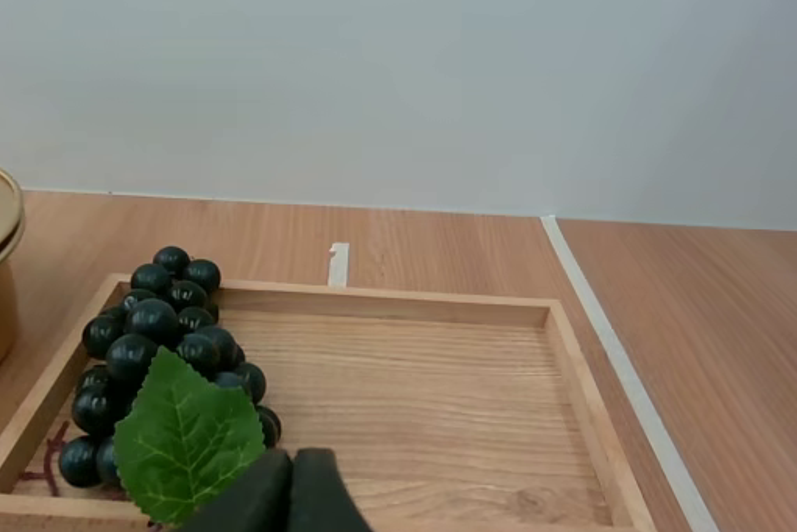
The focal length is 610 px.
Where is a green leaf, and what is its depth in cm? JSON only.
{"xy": [191, 436], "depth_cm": 22.1}
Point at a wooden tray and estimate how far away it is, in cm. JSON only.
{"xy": [457, 406], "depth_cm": 29.9}
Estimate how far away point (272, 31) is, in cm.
41.1
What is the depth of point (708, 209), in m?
0.485
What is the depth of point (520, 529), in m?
0.225
